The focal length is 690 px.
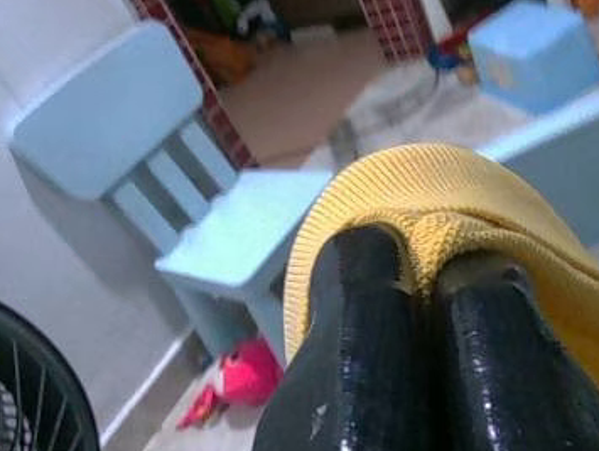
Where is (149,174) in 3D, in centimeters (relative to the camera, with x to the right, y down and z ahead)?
(-26.0, -8.9, 124.0)

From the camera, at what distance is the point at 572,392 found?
61mm

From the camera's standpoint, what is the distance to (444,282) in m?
0.079

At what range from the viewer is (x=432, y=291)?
0.080 metres

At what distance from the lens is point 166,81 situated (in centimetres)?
123.5

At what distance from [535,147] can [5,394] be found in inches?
13.01

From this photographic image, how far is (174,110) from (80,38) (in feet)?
0.629

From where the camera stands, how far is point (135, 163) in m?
1.206

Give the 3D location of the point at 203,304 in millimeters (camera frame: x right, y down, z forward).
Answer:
(-168, 142, 1255)

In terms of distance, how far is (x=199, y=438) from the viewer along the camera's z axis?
4.132ft

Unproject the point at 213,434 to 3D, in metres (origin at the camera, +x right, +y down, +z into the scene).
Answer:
(-0.149, 0.373, 1.248)

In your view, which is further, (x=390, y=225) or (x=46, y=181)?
(x=46, y=181)

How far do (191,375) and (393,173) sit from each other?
131.6cm

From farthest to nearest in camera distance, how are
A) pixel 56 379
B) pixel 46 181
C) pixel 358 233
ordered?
pixel 46 181 > pixel 56 379 > pixel 358 233

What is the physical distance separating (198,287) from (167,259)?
0.091 metres

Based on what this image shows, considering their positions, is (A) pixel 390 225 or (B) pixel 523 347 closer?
(B) pixel 523 347

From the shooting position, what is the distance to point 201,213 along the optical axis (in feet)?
4.218

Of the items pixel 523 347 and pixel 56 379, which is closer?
pixel 523 347

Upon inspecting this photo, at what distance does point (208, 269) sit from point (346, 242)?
42.30 inches

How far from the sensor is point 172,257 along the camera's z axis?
122.6cm

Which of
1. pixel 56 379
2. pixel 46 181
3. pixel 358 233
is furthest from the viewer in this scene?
pixel 46 181

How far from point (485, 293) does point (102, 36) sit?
1.242 m

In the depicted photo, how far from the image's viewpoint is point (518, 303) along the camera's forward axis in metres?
0.071
